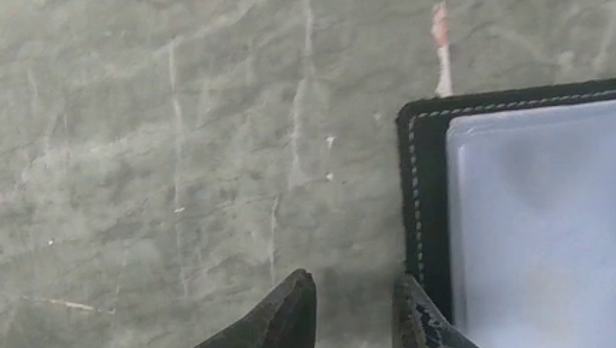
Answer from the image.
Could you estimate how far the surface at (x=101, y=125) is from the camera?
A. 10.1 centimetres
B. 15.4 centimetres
B
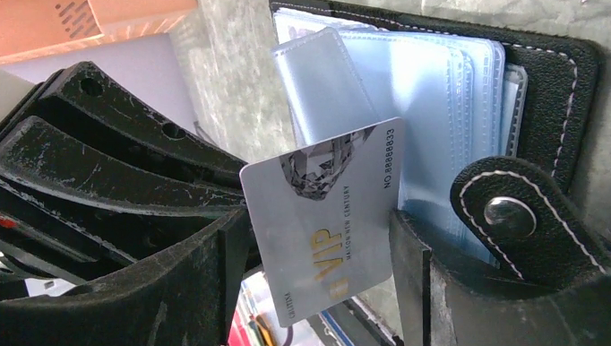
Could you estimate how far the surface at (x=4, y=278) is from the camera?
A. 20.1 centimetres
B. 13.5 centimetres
A
